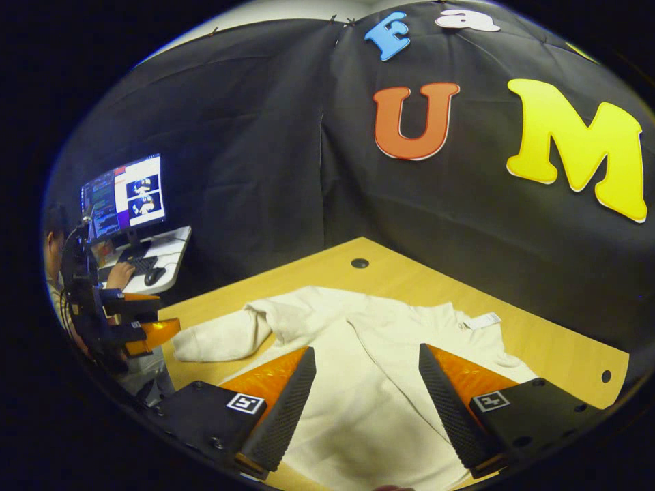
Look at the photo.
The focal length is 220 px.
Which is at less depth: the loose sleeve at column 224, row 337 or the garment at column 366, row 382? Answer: the garment
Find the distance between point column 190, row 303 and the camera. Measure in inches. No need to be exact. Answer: 19 inches
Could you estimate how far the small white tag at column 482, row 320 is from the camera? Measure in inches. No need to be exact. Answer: 15 inches
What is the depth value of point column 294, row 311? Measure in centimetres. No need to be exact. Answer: 44 centimetres
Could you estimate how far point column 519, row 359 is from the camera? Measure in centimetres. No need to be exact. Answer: 23 centimetres
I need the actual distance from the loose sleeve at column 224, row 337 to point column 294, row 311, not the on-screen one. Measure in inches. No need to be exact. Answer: 6 inches
